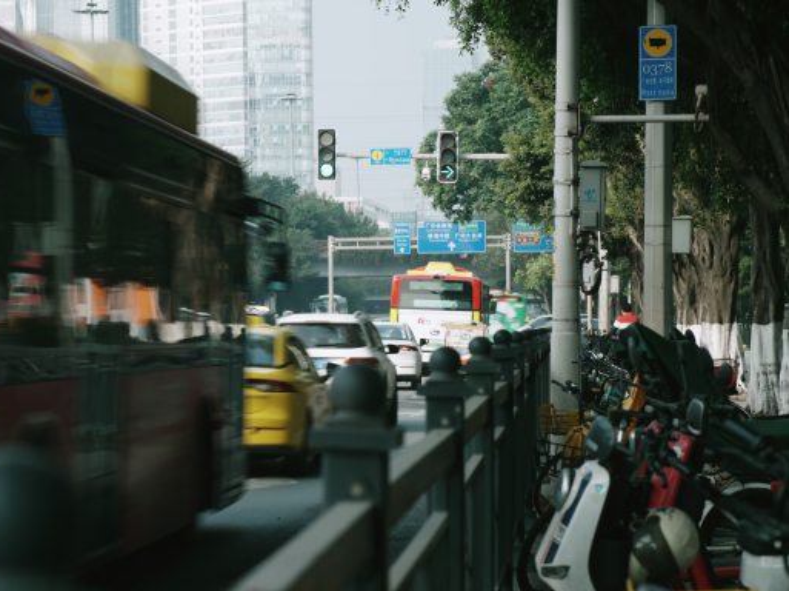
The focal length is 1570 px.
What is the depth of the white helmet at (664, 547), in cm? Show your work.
Edge pixels: (665, 507), (665, 586)
Physical span ≈ 28.2 cm
Span in the image = 586 - 507 = 79 px
Depth = focal length * physical span / span in the image = 1570 * 28.2 / 79 = 560.4 cm
